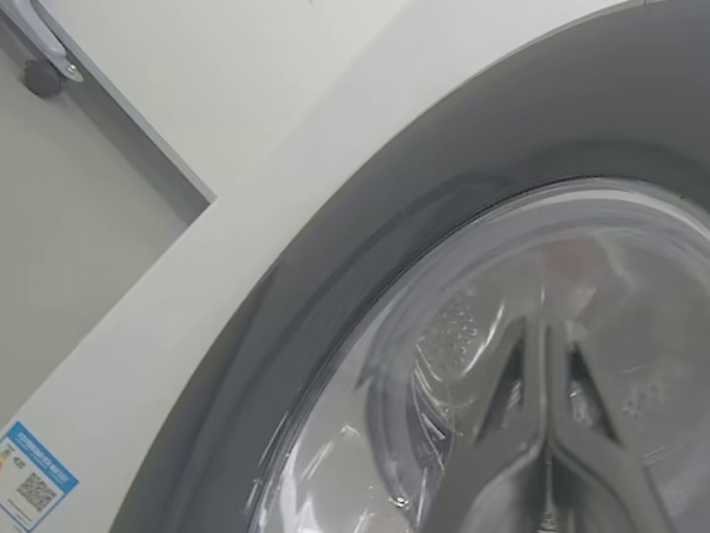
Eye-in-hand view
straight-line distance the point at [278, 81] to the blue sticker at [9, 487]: 573 millimetres.
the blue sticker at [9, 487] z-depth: 556 millimetres.
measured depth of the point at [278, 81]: 946 millimetres.
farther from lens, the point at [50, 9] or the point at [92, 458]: The point at [50, 9].
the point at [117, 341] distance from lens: 511 millimetres.
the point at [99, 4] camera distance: 1019 millimetres.
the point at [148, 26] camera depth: 999 millimetres.
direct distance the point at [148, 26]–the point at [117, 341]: 627 millimetres.
